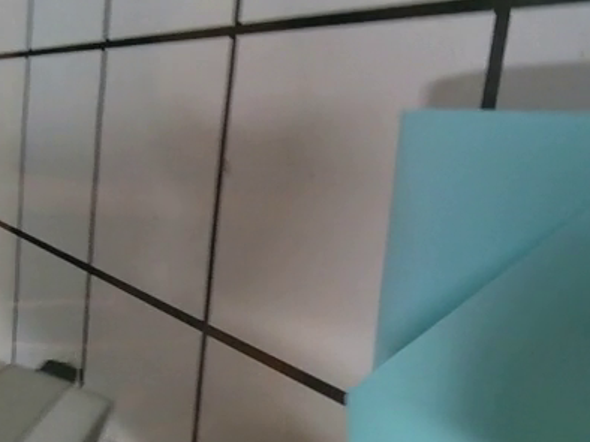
**Estimate the camera's range to the surface at (367, 423).**
146 mm

**Estimate the camera's range to the surface at (478, 18).**
130 mm

**Estimate the camera's range to the surface at (36, 89).**
340 mm

